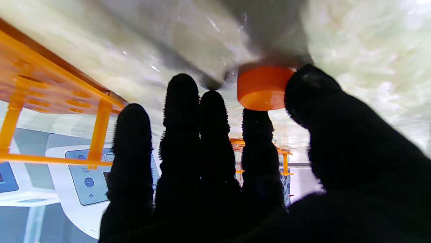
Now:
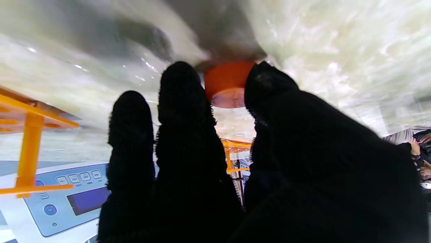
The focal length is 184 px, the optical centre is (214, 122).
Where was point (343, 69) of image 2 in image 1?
[396, 88]
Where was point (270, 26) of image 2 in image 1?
[331, 47]
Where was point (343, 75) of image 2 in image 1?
[395, 94]
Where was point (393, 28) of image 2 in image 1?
out of view
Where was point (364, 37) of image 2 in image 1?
[424, 62]
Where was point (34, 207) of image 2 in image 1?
[77, 178]
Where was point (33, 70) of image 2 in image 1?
[118, 67]
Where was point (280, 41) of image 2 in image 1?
[337, 59]
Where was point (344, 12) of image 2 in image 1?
[407, 39]
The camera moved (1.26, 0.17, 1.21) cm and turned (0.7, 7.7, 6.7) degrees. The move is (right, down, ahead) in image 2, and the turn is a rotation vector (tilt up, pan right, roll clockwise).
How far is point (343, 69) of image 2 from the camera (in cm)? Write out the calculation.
Match in image 1: (396, 88)
Lens distortion: small
Corrected for the turn = (396, 88) rotated by (-0.7, -7.7, -6.7) degrees = (348, 77)
Disparity in y = 77 - 69 = 8 px, too small to triangulate
Depth: about 11.0 cm
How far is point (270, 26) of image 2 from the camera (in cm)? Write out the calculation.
Match in image 1: (331, 47)
Lens distortion: small
Corrected for the turn = (331, 47) rotated by (-0.7, -7.7, -6.7) degrees = (290, 44)
Disparity in x = 290 - 270 = 20 px
Pixels from centre = 290 - 214 = 76 px
Depth = (focal length * move right - pixels from centre * move ahead) / disparity = (184 * 1.26 - 76 * 1.21) / 20 = (231.84 - 91.96) / 20 = 139.88 / 20 = 7.0 cm
